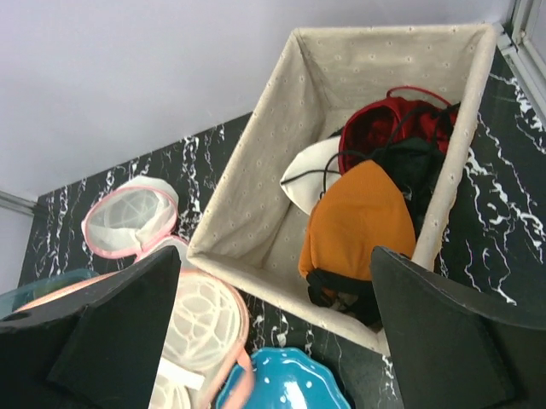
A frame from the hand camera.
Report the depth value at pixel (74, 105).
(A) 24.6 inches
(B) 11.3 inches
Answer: A
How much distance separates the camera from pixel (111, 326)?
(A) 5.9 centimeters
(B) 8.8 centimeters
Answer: B
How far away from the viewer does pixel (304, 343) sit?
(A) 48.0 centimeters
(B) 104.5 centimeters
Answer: A
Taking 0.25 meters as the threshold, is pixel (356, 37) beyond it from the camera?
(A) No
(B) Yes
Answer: B
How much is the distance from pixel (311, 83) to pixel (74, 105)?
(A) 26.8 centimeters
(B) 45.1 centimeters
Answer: B
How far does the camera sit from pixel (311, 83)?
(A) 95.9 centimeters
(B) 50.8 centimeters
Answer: B
